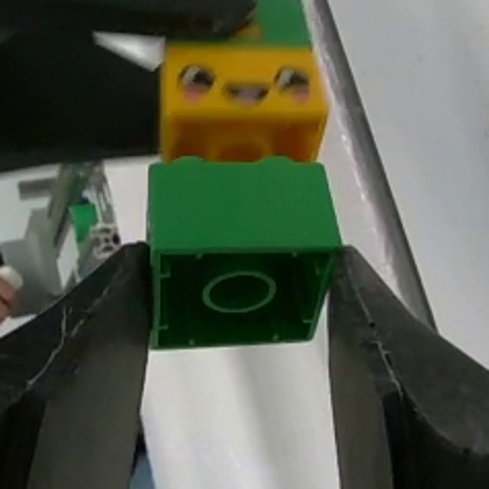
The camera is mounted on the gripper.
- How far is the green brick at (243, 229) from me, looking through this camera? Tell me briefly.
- That's 13.3 centimetres.
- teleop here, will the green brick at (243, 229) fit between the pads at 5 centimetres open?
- Yes
